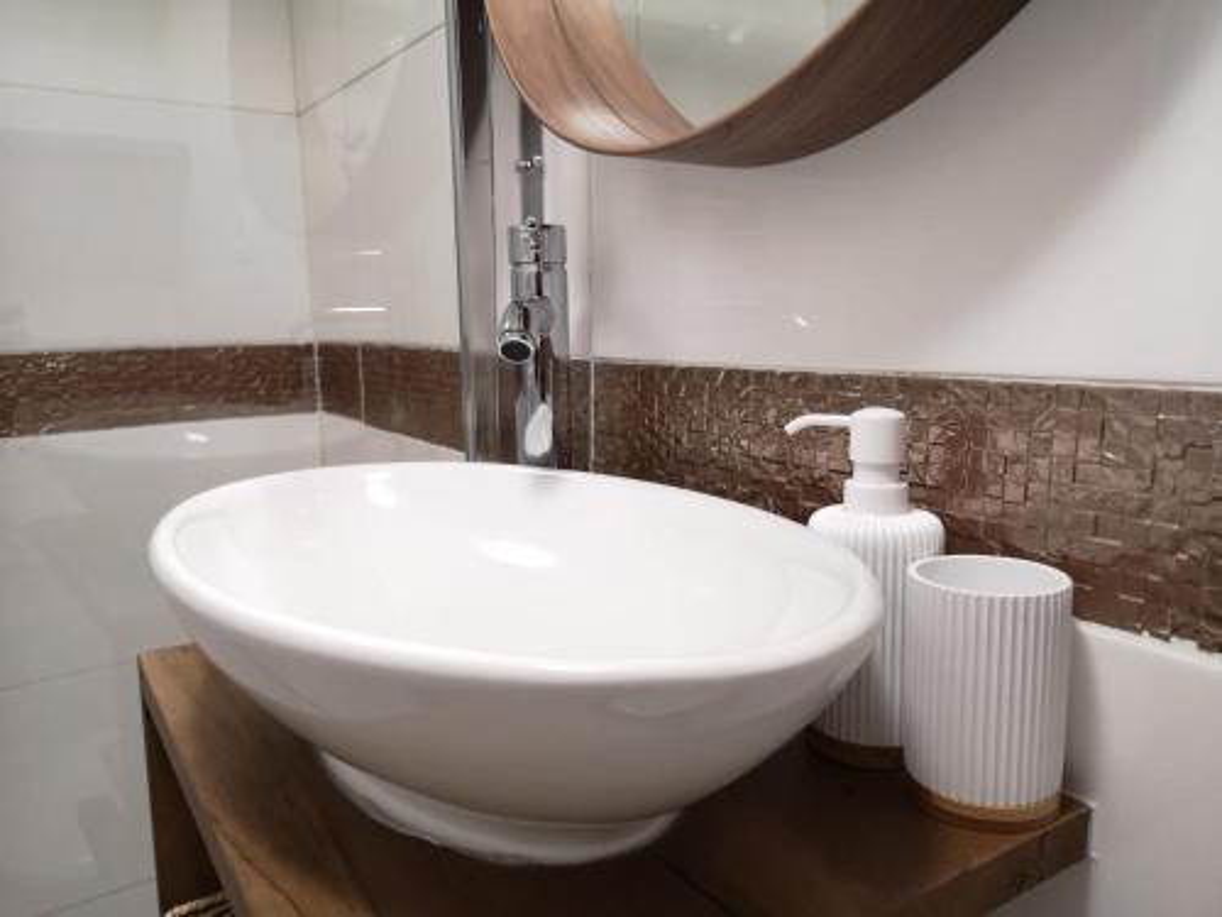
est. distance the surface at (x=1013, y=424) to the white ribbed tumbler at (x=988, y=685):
133 mm
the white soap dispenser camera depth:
627 mm
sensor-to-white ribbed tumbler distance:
578 mm
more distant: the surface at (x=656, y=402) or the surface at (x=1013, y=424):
the surface at (x=656, y=402)
